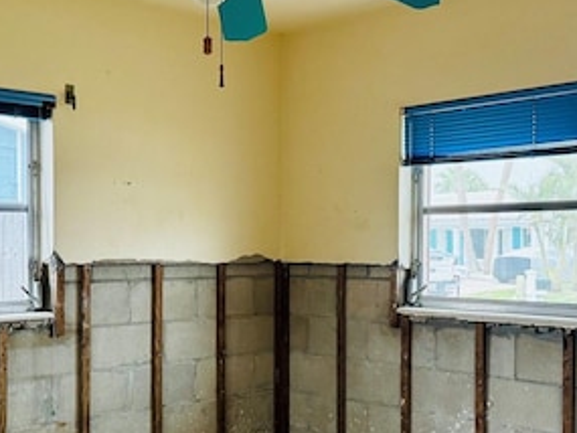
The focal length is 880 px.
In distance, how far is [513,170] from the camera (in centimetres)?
394

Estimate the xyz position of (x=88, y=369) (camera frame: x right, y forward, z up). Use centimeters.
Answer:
(-92, 395, -70)

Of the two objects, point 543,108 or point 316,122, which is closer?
point 543,108

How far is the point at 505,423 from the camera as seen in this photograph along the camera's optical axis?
385 centimetres

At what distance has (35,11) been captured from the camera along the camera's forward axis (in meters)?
3.82

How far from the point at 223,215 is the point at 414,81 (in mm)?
1169

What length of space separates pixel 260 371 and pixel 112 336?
0.96m

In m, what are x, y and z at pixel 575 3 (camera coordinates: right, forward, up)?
(1.16, 3.68, 0.86)

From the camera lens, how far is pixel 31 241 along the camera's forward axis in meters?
3.83

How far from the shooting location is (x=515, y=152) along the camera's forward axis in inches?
152

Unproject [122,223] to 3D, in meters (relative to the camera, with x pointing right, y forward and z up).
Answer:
(-0.79, 4.11, -0.03)

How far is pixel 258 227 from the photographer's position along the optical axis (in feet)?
15.5

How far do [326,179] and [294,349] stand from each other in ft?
3.06

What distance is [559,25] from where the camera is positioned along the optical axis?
3731 millimetres

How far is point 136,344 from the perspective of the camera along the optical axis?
13.6 ft

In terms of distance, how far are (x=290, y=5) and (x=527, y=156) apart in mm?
1339

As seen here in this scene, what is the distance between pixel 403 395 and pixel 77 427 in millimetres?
1542

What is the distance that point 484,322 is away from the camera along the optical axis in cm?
390

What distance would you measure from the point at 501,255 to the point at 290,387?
4.64ft

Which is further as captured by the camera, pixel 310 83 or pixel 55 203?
pixel 310 83
